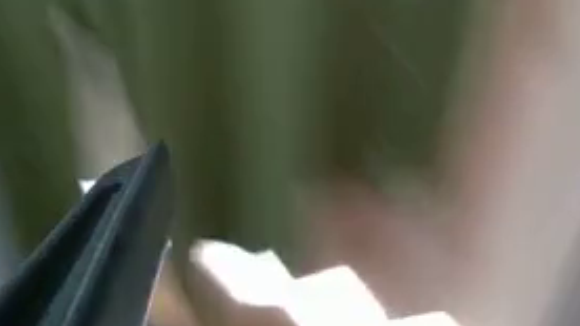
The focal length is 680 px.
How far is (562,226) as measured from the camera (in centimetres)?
77.8

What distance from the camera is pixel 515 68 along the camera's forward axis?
69.9 centimetres

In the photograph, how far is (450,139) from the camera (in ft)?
2.570

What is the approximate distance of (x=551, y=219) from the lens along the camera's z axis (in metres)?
0.784

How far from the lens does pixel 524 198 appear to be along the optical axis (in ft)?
2.584

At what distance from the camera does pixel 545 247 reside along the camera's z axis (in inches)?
31.87

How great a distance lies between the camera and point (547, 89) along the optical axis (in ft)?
2.279

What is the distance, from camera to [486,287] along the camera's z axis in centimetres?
90.3

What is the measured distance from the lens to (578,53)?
2.151ft
